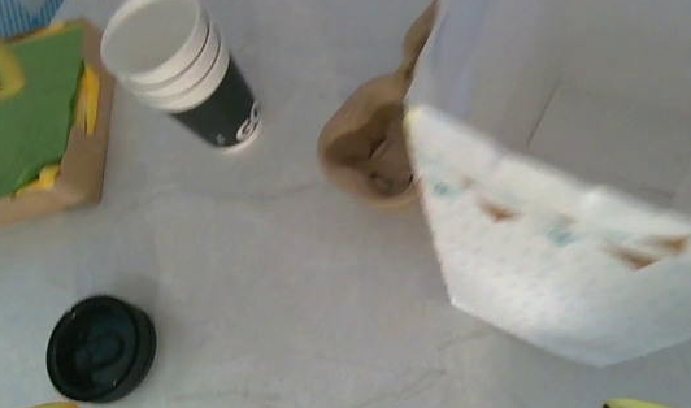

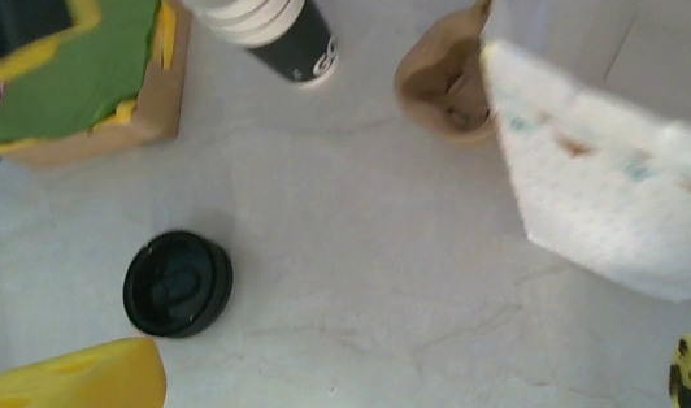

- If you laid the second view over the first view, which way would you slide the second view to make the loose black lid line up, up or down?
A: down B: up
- A
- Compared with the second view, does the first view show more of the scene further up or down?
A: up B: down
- A
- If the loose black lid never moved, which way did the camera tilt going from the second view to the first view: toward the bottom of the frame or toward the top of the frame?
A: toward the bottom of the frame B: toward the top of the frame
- B
